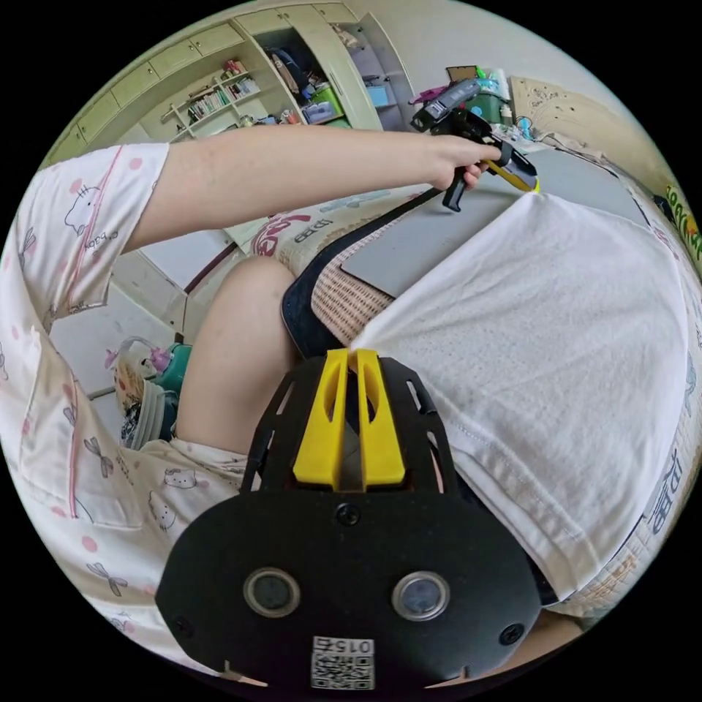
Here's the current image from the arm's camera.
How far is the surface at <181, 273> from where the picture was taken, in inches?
152.4 in.
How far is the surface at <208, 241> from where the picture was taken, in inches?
150.3 in.
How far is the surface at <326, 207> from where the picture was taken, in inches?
39.0 in.
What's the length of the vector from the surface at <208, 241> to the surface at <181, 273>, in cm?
103.6 cm.
